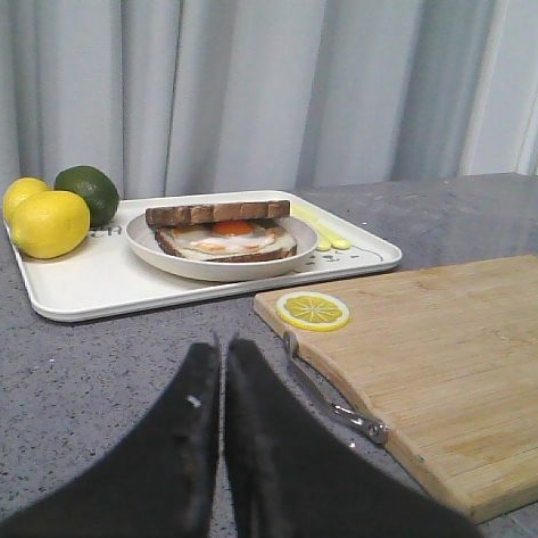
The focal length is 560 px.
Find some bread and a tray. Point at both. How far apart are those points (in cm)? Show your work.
Bread: pixel (185, 215), depth ≈ 52.6 cm
Tray: pixel (99, 279), depth ≈ 51.7 cm
Offset across the image ≈ 9.9 cm
Depth offset = 52.6 - 51.7 = 0.9 cm
Total distance = sqrt(offset across the image^2 + depth offset^2) = sqrt(9.9^2 + 0.9^2) = 9.9 cm
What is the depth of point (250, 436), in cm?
8.5
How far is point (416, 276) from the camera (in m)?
0.527
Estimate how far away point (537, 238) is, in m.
0.694
